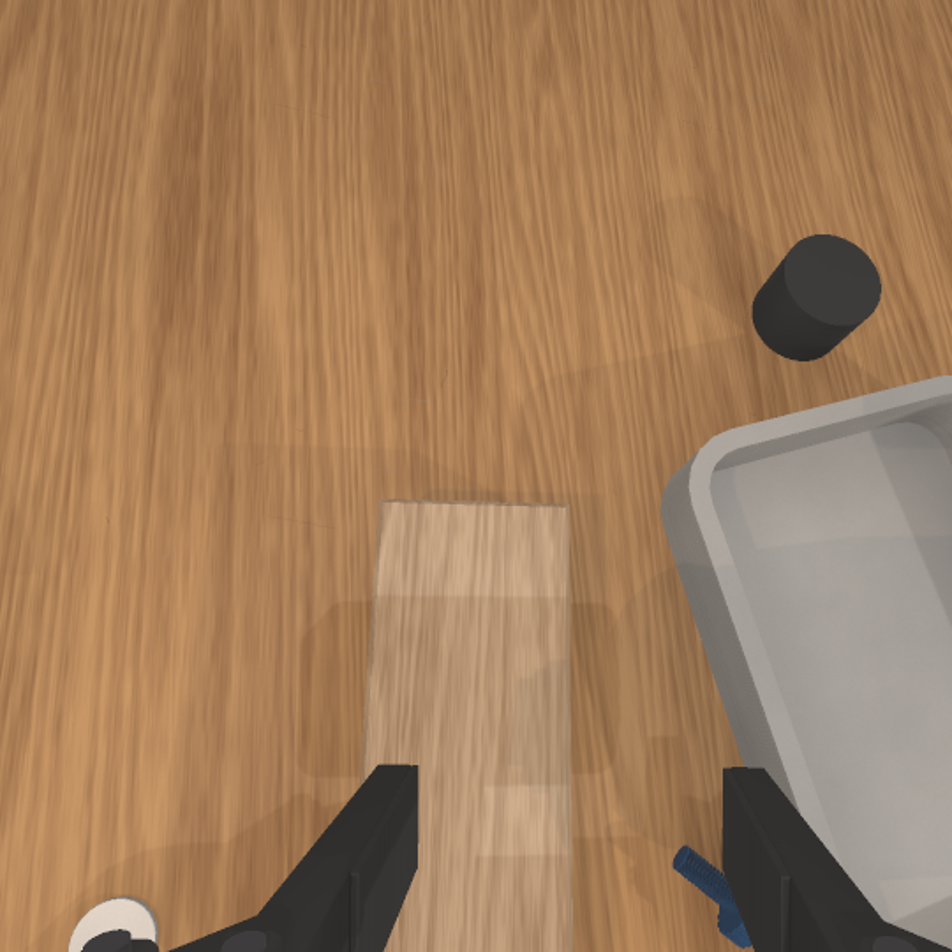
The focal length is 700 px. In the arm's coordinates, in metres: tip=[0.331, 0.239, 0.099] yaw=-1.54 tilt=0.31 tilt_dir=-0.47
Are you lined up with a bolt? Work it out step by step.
Bolt: at (714, 889)
Going straight down, the gripper lands at: (537, 777)
Offset right in the picture ≈ 0.055 m
Offset up in the picture ≈ -0.034 m
Picture right, in the arm's axes = (cos(yaw), sin(yaw)) = (cos(-1.54), sin(-1.54)) = (0.031, -1.000)
Picture up, in the arm's axes = (-sin(yaw), cos(yaw)) = (1.000, 0.031)
Move = offset right × picture right + offset up × picture up = 0.055 × (0.031, -1.000) + (-0.034) × (1.000, 0.031) = (-0.032, -0.056) m
New position = tip + move = (0.331, 0.239) + (-0.032, -0.056) = (0.299, 0.183) m
Length of the move = √((-0.032)² + (-0.056)²) = 0.064 m
Lined up (within 0.02 m)? 0.064 ≥ 0.02, so no
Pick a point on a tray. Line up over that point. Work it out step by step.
Tray: at (937, 674)
Going straight down, the gripper lands at: (537, 777)
Offset right in the picture ≈ 0.142 m
Offset up in the picture ≈ 0.029 m
Picture right, in the arm's axes = (cos(yaw), sin(yaw)) = (cos(-1.54), sin(-1.54)) = (0.031, -1.000)
Picture up, in the arm's axes = (-sin(yaw), cos(yaw)) = (1.000, 0.031)
Move = offset right × picture right + offset up × picture up = 0.142 × (0.031, -1.000) + 0.029 × (1.000, 0.031) = (0.033, -0.141) m
New position = tip + move = (0.331, 0.239) + (0.033, -0.141) = (0.364, 0.098) m
Length of the move = √(0.033² + (-0.141)²) = 0.145 m
Lined up before moving (within 0.02 m)? 0.145 ≥ 0.02, so no
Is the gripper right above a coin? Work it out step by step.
Coin: at (115, 917)
Going straight down, the gripper lands at: (537, 777)
Offset right in the picture ≈ -0.112 m
Offset up in the picture ≈ -0.038 m
Picture right, in the arm's axes = (cos(yaw), sin(yaw)) = (cos(-1.54), sin(-1.54)) = (0.031, -1.000)
Picture up, in the arm's axes = (-sin(yaw), cos(yaw)) = (1.000, 0.031)
Move = offset right × picture right + offset up × picture up = -0.112 × (0.031, -1.000) + (-0.038) × (1.000, 0.031) = (-0.041, 0.111) m
New position = tip + move = (0.331, 0.239) + (-0.041, 0.111) = (0.290, 0.350) m
Length of the move = √((-0.041)² + 0.111²) = 0.118 m
Lined up (within 0.02 m)? 0.118 ≥ 0.02, so no
